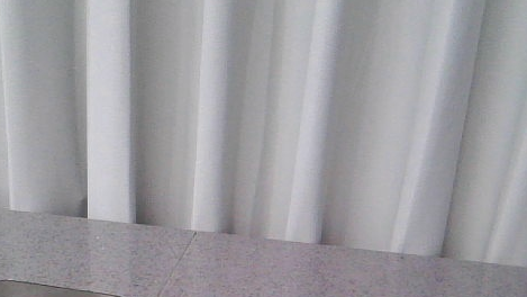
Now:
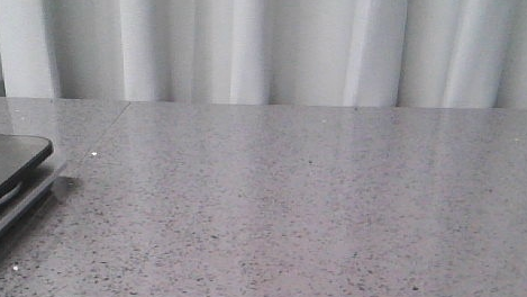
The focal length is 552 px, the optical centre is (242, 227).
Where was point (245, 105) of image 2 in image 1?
[299, 243]
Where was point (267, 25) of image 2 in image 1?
[325, 176]
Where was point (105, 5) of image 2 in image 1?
[182, 147]
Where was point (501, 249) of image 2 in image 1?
out of view
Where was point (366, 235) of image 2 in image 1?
out of view
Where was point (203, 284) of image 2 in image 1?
out of view
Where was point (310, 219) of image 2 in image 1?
out of view
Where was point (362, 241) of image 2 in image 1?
out of view
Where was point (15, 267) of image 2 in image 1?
out of view
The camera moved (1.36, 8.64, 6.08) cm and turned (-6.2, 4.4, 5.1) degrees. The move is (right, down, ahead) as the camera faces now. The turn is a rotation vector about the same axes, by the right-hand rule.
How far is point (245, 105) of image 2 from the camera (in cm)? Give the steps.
In image 1: (299, 243)
Lens distortion: small
Without the rotation = (299, 243) rotated by (6.2, -4.4, -5.1) degrees = (255, 180)
Disparity in y = 180 − 105 = 75 px
Pixels from centre = 180 − 227 = -47 px
Depth = (focal length × move down − pixels from centre × move ahead) / disparity = (552 × 8.64 − (-47) × 6.08) / 75 = (4769.28 − (-285.76)) / 75 = 5055.04 / 75 = 67.4 cm
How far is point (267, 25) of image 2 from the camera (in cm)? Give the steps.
In image 1: (325, 176)
Lens distortion: small
Without the rotation = (325, 176) rotated by (6.2, -4.4, -5.1) degrees = (276, 110)
Disparity in y = 110 − 25 = 85 px
Pixels from centre = 110 − 227 = -117 px
Depth = (focal length × move down − pixels from centre × move ahead) / disparity = (552 × 8.64 − (-117) × 6.08) / 85 = (4769.28 − (-711.36)) / 85 = 5480.64 / 85 = 64.5 cm
